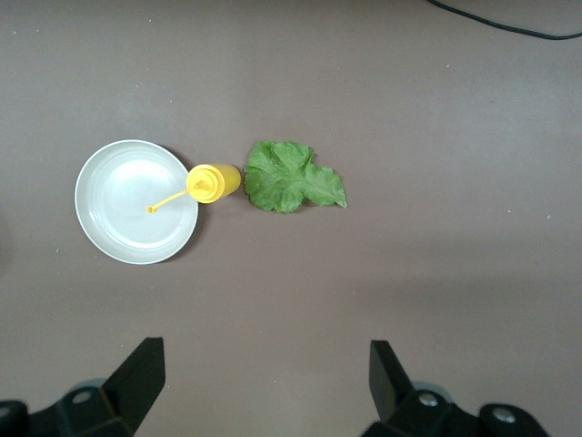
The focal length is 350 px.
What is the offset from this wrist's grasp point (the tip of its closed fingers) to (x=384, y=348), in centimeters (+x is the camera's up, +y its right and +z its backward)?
(1.0, 4.6, 2.7)

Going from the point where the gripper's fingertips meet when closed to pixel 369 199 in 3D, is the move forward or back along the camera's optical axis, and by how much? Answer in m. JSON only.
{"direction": "forward", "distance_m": 0.403}

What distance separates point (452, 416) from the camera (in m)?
0.10

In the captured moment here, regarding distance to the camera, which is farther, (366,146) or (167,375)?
(167,375)

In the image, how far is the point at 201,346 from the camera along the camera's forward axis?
615mm

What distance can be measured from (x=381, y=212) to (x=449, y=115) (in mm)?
183

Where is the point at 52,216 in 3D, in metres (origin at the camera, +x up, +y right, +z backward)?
(0.006, -0.406, -0.587)

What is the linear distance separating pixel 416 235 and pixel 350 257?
11.2 cm

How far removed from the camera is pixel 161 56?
0.54m

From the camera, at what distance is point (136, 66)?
54.6cm

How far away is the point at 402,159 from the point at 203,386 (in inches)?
20.50

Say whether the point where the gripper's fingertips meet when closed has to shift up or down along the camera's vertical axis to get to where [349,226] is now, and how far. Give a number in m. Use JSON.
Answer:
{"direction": "up", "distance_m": 0.050}

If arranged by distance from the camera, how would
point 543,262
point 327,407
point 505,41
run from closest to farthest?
point 505,41
point 543,262
point 327,407

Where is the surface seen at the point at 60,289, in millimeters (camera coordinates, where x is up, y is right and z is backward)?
(-122, -405, -607)

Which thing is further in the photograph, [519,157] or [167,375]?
[167,375]

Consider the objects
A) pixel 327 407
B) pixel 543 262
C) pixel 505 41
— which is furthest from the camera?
pixel 327 407

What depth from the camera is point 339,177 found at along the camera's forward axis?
55.6 centimetres

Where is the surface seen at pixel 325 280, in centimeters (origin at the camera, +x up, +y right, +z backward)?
(-10.2, 5.3, -59.0)

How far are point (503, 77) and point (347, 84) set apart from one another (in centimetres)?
23.8

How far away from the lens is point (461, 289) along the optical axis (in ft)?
1.92

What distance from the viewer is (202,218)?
58.0 centimetres

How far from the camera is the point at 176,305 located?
60.5 centimetres

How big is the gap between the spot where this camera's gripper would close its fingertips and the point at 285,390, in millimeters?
519

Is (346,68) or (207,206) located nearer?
(346,68)

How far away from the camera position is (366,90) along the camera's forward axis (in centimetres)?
54.2

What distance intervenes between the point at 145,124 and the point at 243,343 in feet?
1.31

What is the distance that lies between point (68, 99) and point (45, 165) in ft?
0.38
